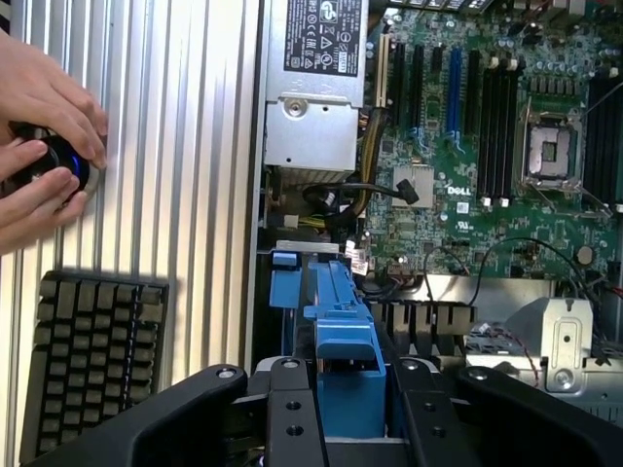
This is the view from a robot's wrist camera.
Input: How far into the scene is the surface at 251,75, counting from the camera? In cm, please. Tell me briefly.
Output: 43.0 cm.
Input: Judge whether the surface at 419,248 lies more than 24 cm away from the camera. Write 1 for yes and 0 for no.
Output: 1
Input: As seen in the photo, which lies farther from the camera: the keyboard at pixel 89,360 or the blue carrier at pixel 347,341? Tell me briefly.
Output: It would be the keyboard.
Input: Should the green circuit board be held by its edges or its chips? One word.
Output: Edges
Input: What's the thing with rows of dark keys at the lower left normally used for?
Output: It's used for typing text and commands into a computer.
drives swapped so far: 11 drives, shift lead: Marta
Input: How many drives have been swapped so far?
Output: 11 drives have been swapped so far.
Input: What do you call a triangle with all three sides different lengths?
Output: A scalene triangle
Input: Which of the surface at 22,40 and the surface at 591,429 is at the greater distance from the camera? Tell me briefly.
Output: The farther one is the surface at 22,40.
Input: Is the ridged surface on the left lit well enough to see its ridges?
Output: Yes, it's brightly lit and the ridges show up clearly.
